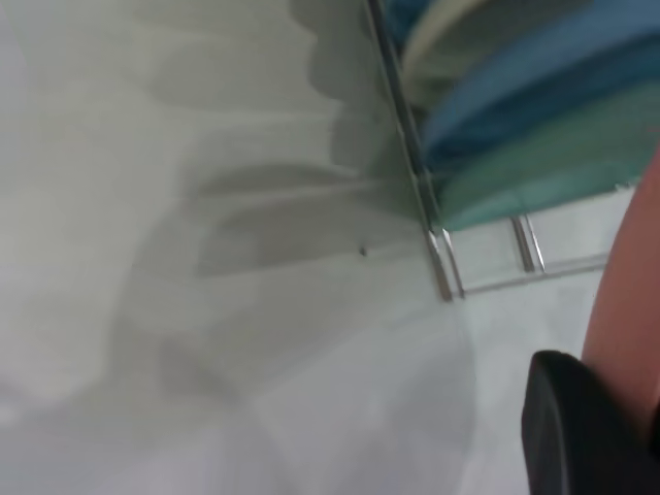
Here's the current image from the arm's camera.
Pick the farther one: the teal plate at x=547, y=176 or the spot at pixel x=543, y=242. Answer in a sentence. Looking at the teal plate at x=547, y=176 and the spot at pixel x=543, y=242, the one further back is the spot at pixel x=543, y=242.
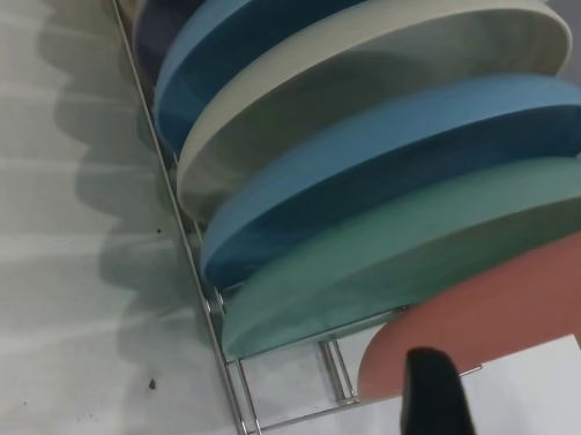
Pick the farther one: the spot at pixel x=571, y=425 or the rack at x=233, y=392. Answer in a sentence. Looking at the spot at pixel x=571, y=425 and the rack at x=233, y=392, the one further back is the spot at pixel x=571, y=425.
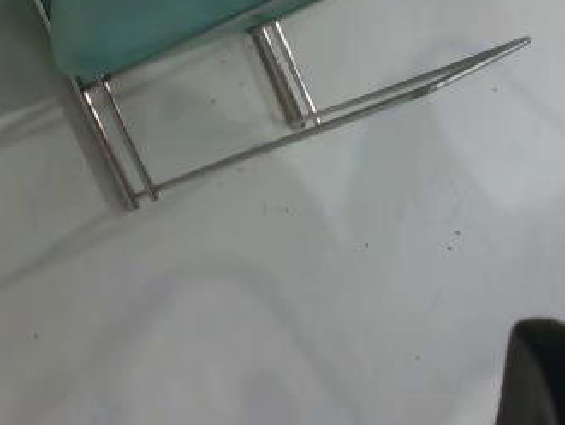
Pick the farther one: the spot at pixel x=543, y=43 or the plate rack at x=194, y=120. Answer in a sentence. Looking at the spot at pixel x=543, y=43 and the plate rack at x=194, y=120, the one further back is the spot at pixel x=543, y=43.
